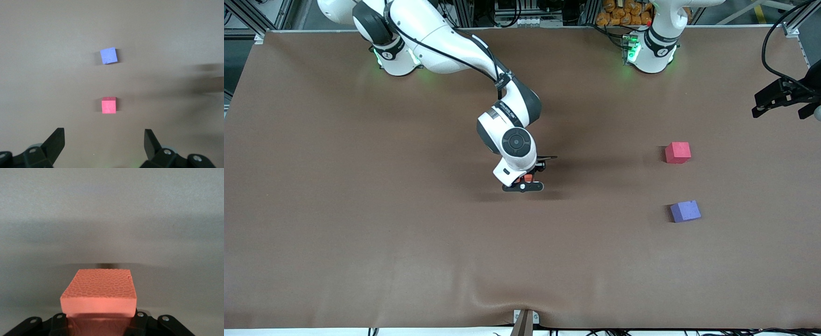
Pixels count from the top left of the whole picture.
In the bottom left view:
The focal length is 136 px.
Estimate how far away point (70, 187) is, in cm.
16.7
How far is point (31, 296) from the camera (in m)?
0.211
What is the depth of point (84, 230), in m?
0.179
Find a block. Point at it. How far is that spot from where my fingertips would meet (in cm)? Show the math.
Where the fingertips would meet: pixel (104, 301), depth ≈ 16.4 cm
Block: pixel (100, 290), depth ≈ 11.6 cm
Forward = object depth - fingertip depth = 11.6 - 16.4 = -4.8 cm
Right of the fingertips ≈ 0.0 cm
Down from the fingertips ≈ -2.7 cm
Distance = √(forward² + right² + down²) = √((-4.8)² + 0.0² + (-2.7)²) = 5.5 cm
